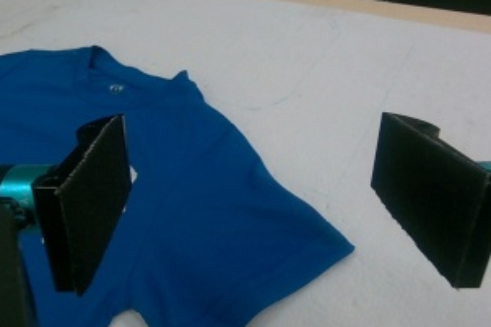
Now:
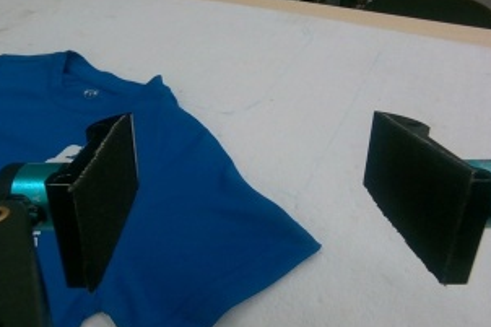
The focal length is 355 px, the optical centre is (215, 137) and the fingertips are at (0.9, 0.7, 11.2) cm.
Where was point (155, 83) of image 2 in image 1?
[180, 78]
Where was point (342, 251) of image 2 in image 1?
[377, 253]
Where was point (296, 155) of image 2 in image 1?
[327, 153]
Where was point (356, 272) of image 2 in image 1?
[393, 276]
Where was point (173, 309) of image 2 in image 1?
[202, 310]
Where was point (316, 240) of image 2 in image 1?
[349, 242]
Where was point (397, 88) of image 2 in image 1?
[432, 84]
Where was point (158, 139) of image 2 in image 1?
[185, 135]
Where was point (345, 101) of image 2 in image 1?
[376, 97]
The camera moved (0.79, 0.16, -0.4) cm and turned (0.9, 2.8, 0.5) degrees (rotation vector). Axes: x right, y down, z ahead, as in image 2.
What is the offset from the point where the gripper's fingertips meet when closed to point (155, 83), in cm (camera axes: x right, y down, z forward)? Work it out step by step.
Same point in image 1: (180, 78)
Lens distortion: small
Corrected for the turn = (180, 78) rotated by (-0.9, -2.8, -0.5) degrees = (162, 84)
Disparity in x = 162 - 155 = 7 px, too small to triangulate
Depth by eye: about 32.5 cm
Right of the camera = (x - centre x) * depth / focal length = (155 - 215) * 32.5 / 355 = -5.5 cm
Down from the camera = (y - centre y) * depth / focal length = (83 - 137) * 32.5 / 355 = -4.9 cm
From the fingertips = (right, down, depth) - fingertips = (-5.5, -4.9, 32.5) - (0.9, 0.7, 11.2) = (-6.4, -5.6, 21.3) cm
Would the fingertips close on that exact spot? no
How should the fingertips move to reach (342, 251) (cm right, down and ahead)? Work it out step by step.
Same point in image 1: (377, 253)
Lens distortion: small, but the shift is too small to rely on once the turn is undone
Depth by eye: about 20.3 cm
Right of the camera = (x - centre x) * depth / focal length = (342 - 215) * 20.3 / 355 = 7.3 cm
Down from the camera = (y - centre y) * depth / focal length = (251 - 137) * 20.3 / 355 = 6.5 cm
From the fingertips = (right, down, depth) - fingertips = (7.3, 6.5, 20.3) - (0.9, 0.7, 11.2) = (6.4, 5.8, 9.1) cm
Would the fingertips close on that exact spot? no
